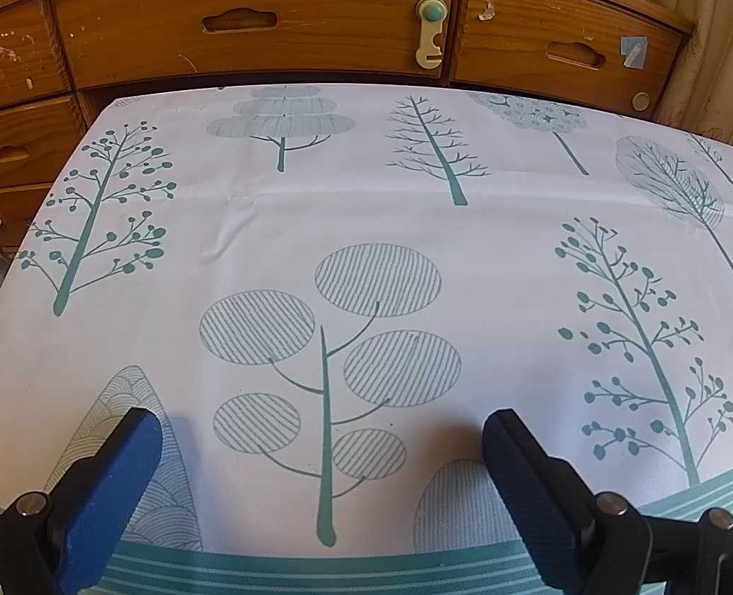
Input: How much distance separates the camera from the spot at pixel [193, 355]?
A) 13.7 cm
B) 9.7 cm
Output: A
Input: How much distance separates the camera from the spot at pixel [259, 109]?
A) 23.4 cm
B) 13.0 cm
C) 7.3 cm
Output: A
Input: How much distance separates the camera from the spot at pixel [599, 200]?
A) 20.7 cm
B) 50.3 cm
C) 13.3 cm
D) 32.3 cm
Output: A
Input: How much distance separates the camera from the spot at pixel [133, 207]?
A) 4.7 cm
B) 34.9 cm
C) 17.9 cm
D) 9.2 cm
Output: C
Input: How much distance separates the camera from the spot at pixel [223, 123]?
A) 12.3 cm
B) 6.7 cm
C) 22.4 cm
D) 3.7 cm
Output: C
Input: How much distance separates the camera from the spot at pixel [508, 190]?
A) 20.3 cm
B) 43.9 cm
C) 9.4 cm
D) 4.3 cm
Output: A
